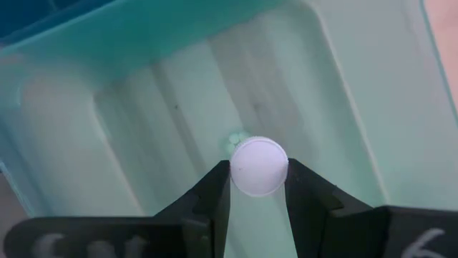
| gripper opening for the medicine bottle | 0.025 m. |
